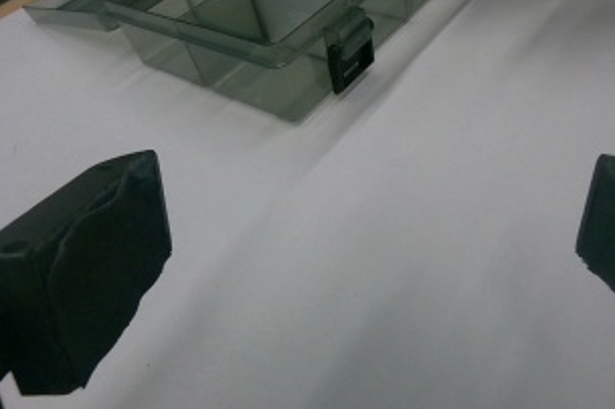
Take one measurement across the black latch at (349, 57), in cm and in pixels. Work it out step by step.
Actual span ≈ 3.0 cm
Edge pixels: (349, 13), (349, 82)
Span in the image = 82 - 13 = 69 px
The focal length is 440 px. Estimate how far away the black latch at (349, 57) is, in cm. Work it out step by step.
Distance from the camera = focal length × actual span / span in the image = 440 × 3.0 / 69 = 19.1 cm
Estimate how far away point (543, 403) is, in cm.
11.2
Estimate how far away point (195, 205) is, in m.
0.178
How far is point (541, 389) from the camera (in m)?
0.114
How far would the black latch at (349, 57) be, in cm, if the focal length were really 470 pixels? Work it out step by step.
Distance from the camera = focal length × actual span / span in the image = 470 × 3.0 / 69 = 20.4 cm
